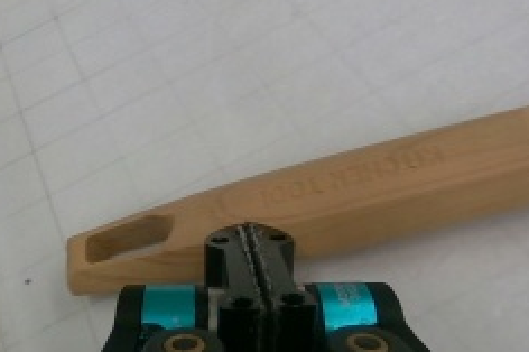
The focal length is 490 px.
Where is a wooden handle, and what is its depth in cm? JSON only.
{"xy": [480, 167], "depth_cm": 10.6}
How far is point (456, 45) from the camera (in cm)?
13.5
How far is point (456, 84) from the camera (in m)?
0.129
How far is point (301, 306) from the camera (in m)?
0.072
